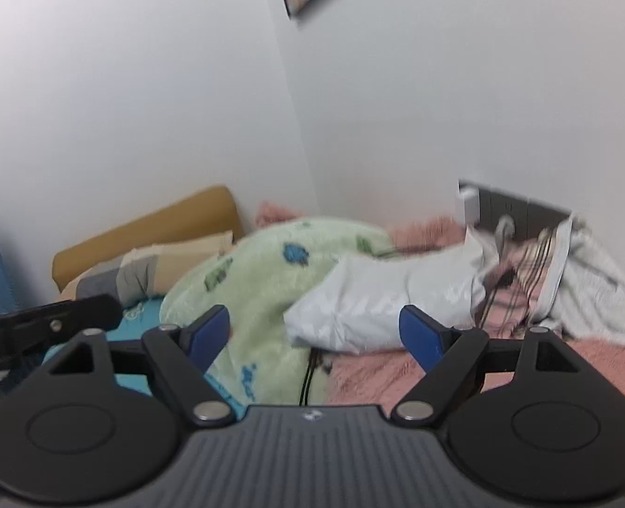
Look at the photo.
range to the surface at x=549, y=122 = 37.4 cm
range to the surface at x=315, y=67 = 100.9 cm
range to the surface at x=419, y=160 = 72.0 cm
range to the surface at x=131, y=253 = 107.6 cm
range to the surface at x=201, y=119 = 127.0 cm
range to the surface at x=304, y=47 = 103.0 cm
